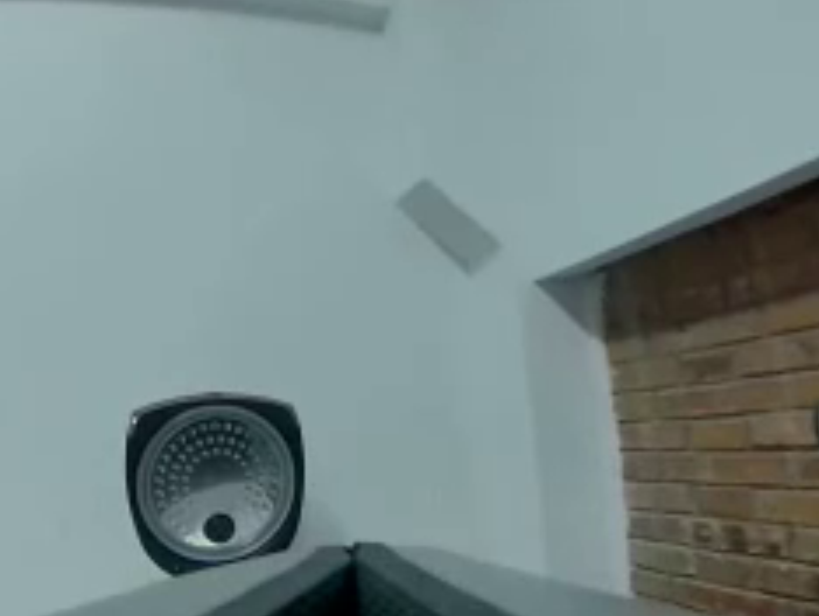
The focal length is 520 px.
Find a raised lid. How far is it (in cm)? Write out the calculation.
Location: (218, 484)
Endpoints: (127, 484), (302, 484)
Size in pixels = 302 - 127 = 175 px
Real size ≈ 25.6 cm
Depth = focal length * real size / size in pixels = 520 * 25.6 / 175 = 76.1 cm
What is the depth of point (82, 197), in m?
0.930
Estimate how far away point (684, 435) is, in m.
0.836
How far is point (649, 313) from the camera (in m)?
0.922
